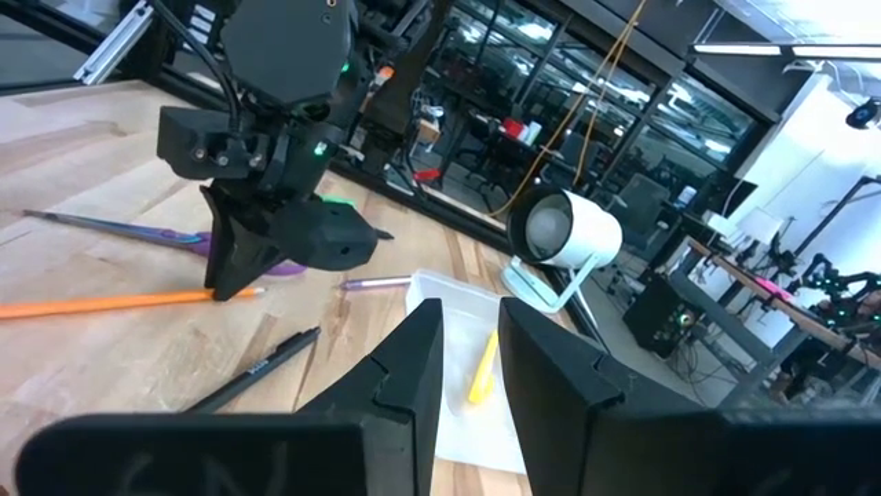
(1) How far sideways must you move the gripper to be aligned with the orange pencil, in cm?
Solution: Left by 21.2 cm
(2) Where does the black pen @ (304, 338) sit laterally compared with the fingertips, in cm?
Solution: Left by 11.5 cm
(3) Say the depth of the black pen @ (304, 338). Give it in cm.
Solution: About 34.3 cm
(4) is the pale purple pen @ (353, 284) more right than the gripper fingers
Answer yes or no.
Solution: No
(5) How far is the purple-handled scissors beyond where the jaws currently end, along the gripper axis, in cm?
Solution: About 26.0 cm
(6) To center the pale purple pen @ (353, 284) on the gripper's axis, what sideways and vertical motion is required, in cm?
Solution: Left by 9.9 cm; down by 13.9 cm
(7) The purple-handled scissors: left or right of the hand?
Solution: Left
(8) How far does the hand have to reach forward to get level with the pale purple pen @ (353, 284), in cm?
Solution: About 31.6 cm
